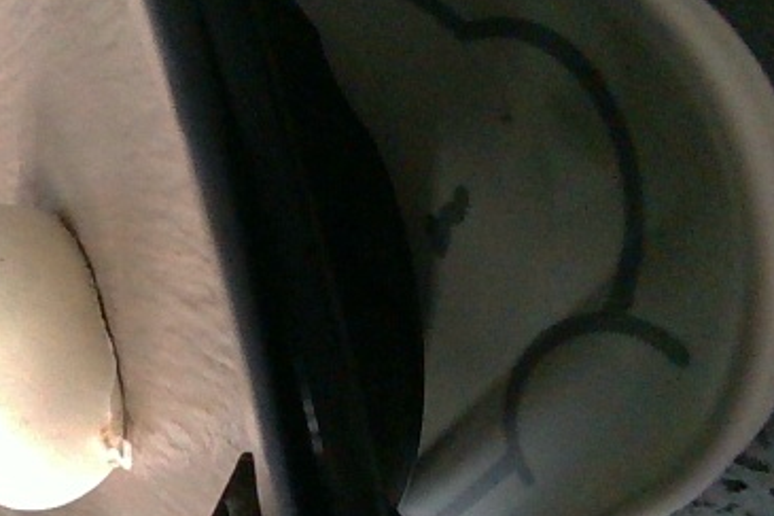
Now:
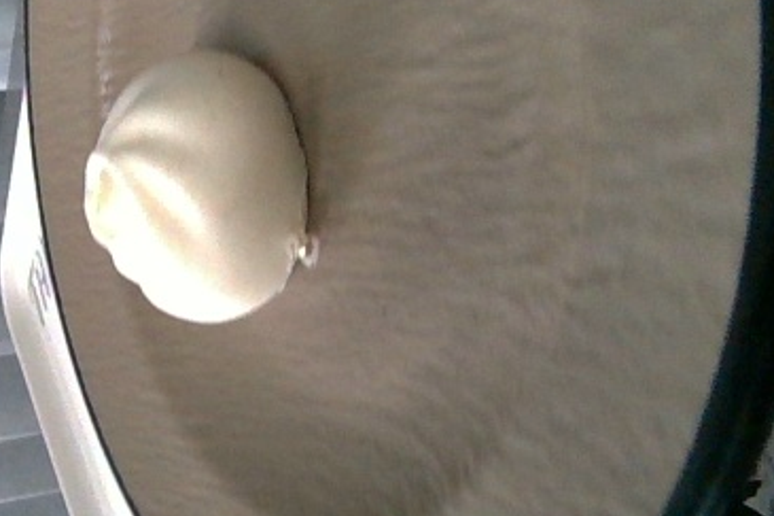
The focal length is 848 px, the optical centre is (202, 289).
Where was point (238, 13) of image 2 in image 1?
[47, 147]
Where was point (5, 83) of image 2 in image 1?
out of view
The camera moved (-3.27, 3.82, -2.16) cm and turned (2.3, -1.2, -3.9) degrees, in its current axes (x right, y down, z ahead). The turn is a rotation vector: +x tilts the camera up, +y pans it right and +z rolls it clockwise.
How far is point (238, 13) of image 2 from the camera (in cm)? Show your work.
Same point in image 1: (47, 147)
Lens distortion: small
Corrected for the turn = (47, 147) rotated by (-2.3, 1.2, 3.9) degrees = (75, 173)
Parallax in x = 75 - 238 = -163 px
Pixels from centre = 75 - 202 = -127 px
Depth = (focal length × move right - pixels from centre × move ahead) / parallax = (848 × (-3.27) - (-127) × (-2.16)) / (-163) = (-2772.96 - 274.32) / (-163) = -3047.28 / (-163) = 18.7 cm
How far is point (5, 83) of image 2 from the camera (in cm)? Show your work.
Same point in image 1: out of view, so can't triangulate
Depth by eye ≈ 47.7 cm
